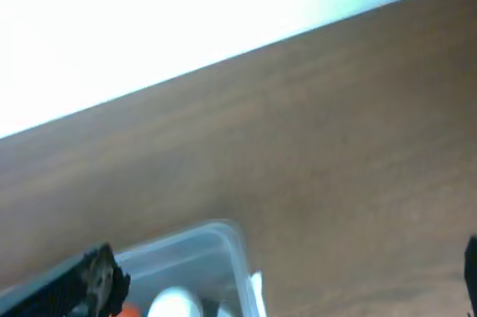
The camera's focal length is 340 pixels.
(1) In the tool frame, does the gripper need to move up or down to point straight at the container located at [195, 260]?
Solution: down
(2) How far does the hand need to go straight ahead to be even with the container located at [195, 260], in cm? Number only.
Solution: 14.7
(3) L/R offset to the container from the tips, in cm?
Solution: 7.1 to the left
